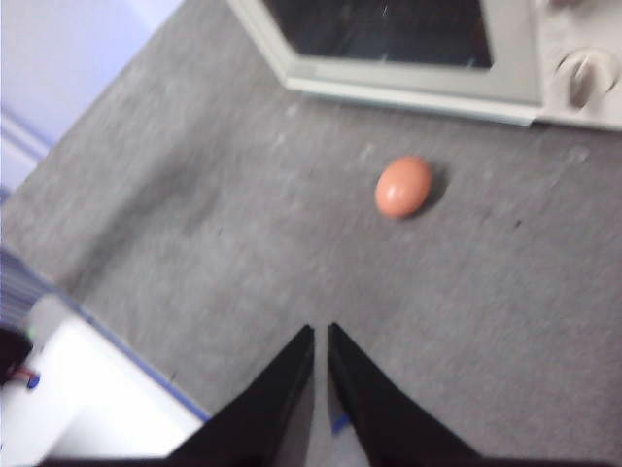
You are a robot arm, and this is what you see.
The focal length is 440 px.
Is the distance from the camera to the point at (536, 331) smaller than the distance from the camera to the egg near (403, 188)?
Yes.
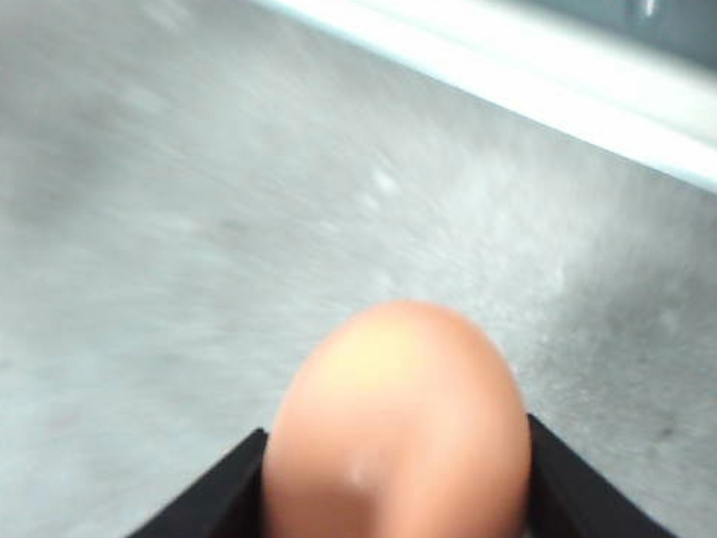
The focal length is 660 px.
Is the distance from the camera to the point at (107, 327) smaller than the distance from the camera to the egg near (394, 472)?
No.
